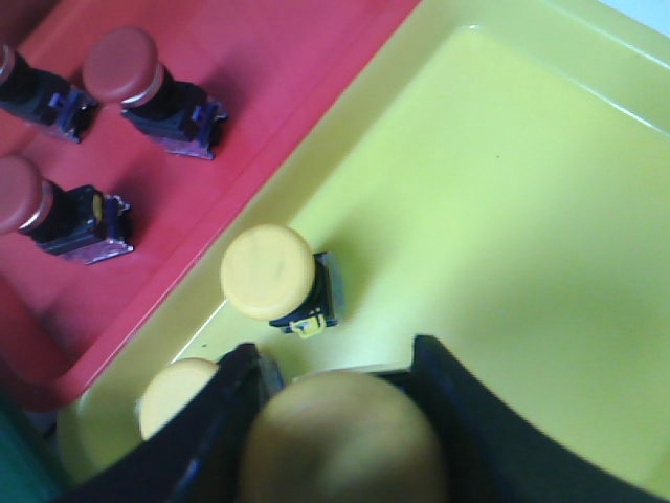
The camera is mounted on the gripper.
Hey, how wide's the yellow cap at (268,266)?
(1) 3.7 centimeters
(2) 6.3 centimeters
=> (1)
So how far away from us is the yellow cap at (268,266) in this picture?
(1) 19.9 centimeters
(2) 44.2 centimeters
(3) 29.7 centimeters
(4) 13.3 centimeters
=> (1)
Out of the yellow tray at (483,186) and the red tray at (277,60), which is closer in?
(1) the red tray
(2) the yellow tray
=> (2)
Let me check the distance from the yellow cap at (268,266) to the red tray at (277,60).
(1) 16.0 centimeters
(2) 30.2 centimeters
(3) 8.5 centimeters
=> (1)
